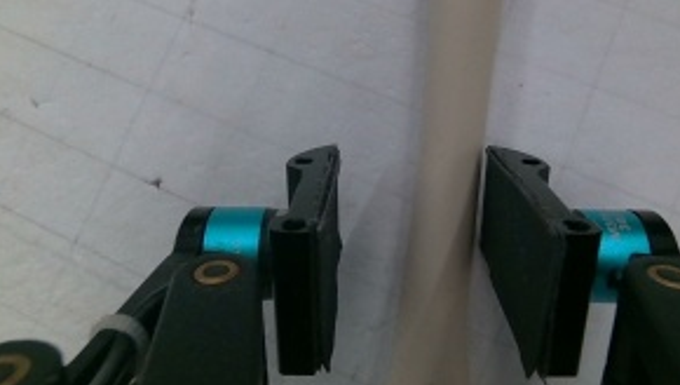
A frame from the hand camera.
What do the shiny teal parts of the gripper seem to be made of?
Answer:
Coloured metal
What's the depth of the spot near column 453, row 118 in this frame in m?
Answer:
About 0.103 metres
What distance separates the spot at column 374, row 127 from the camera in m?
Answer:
About 0.113 metres
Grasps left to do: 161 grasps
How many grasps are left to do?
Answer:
161 grasps
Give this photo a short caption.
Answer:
Open black gripper over a pale surface
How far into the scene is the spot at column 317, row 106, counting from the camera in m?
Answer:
About 0.115 metres
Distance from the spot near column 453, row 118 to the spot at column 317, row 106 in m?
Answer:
About 0.031 metres
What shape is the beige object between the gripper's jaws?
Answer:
Long and rod-like
